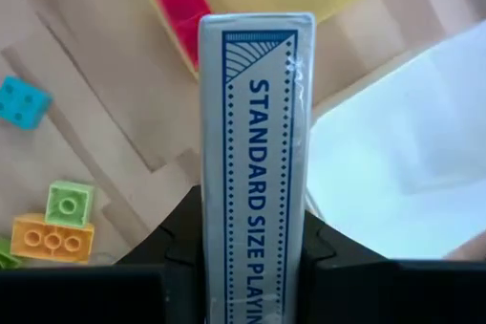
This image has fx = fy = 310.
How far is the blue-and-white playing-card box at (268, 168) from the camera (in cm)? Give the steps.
True size ≈ 1.9 cm
Edges: (202, 168), (306, 168)
Size in the image = 306 - 202 = 104 px
Distance from the camera = focal length × true size / size in the image = 310 × 1.9 / 104 = 5.7 cm
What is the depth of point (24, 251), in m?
0.256
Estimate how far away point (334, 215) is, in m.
0.299
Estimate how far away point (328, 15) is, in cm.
28.1
